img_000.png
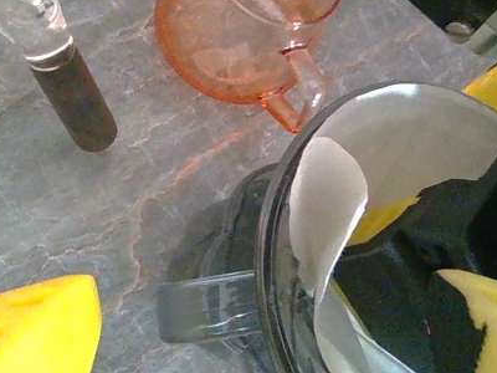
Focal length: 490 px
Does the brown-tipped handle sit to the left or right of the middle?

Left.

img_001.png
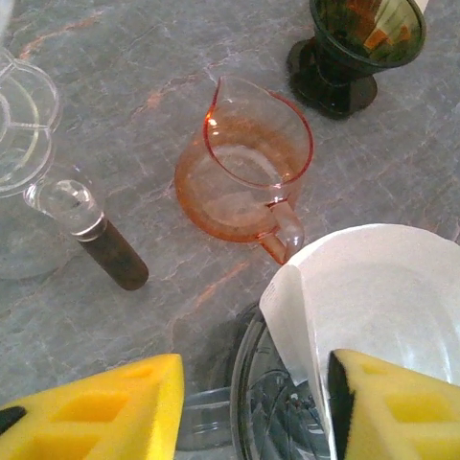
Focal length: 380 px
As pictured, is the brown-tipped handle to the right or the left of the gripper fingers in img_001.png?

Left.

